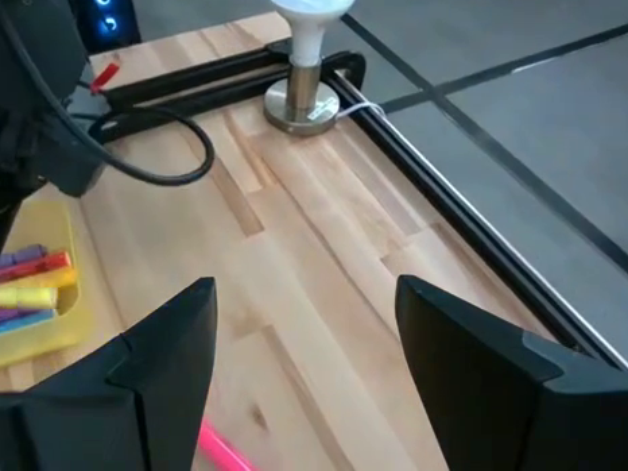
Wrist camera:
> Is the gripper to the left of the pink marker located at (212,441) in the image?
No.
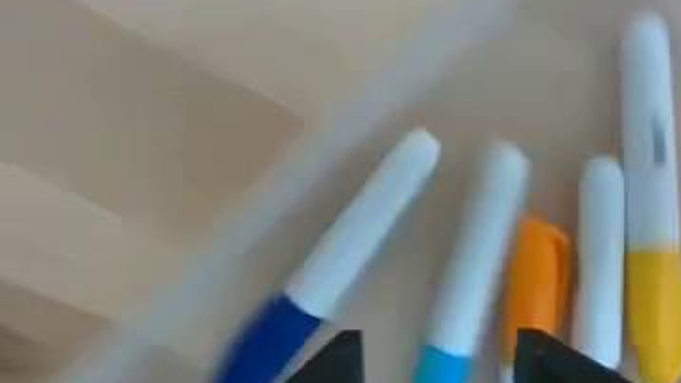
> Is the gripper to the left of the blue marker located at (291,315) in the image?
No.
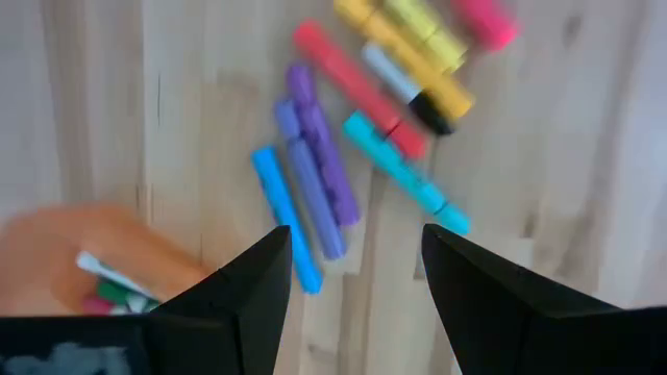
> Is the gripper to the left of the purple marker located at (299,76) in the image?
No.
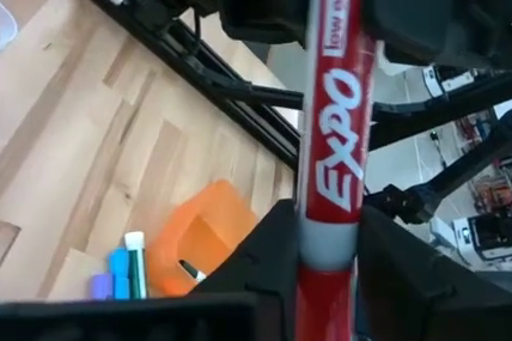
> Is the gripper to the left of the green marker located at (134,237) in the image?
No.
